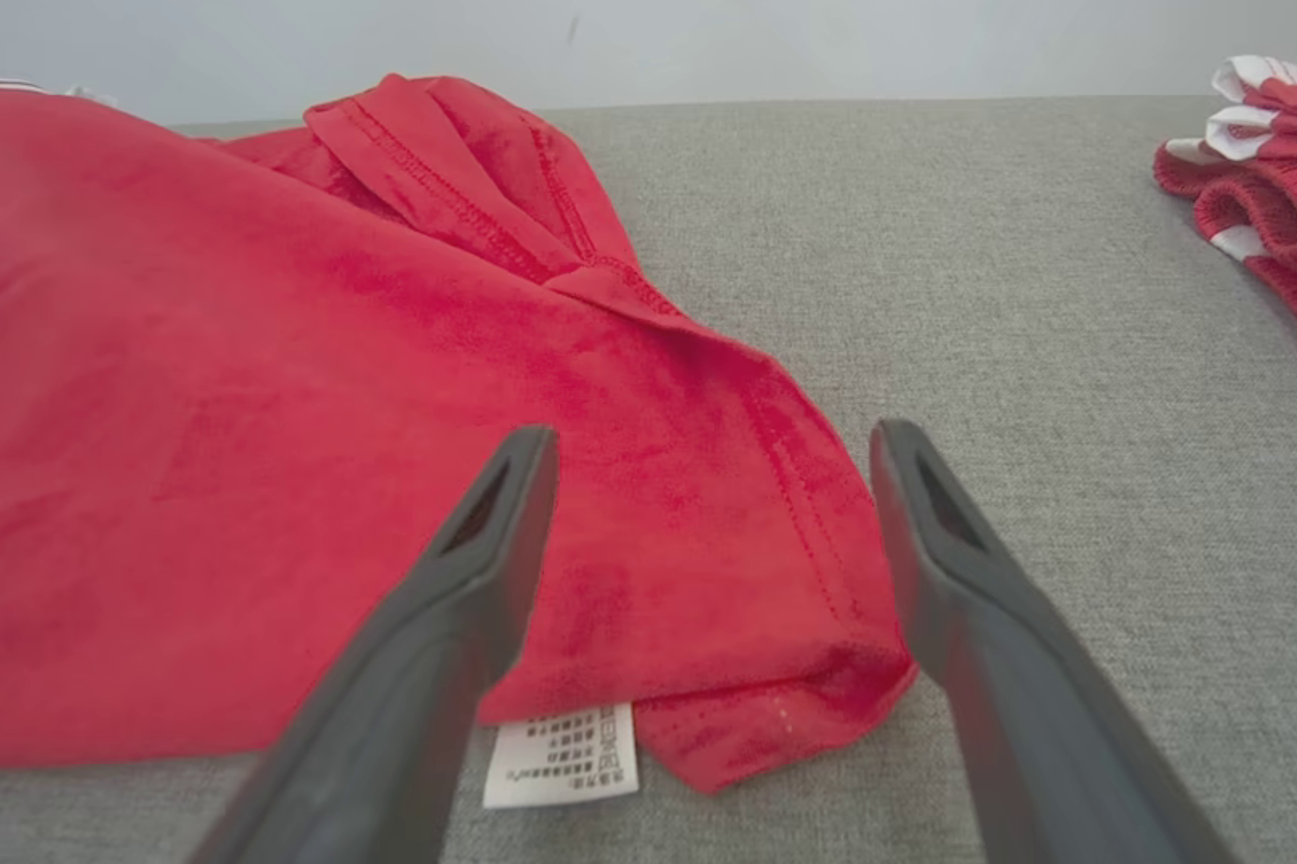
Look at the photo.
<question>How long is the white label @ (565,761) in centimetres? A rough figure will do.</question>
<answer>3</answer>
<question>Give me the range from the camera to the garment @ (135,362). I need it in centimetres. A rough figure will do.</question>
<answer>19</answer>
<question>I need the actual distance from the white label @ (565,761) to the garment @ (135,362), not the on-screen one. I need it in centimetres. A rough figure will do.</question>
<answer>15</answer>
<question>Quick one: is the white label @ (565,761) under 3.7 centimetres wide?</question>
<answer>yes</answer>
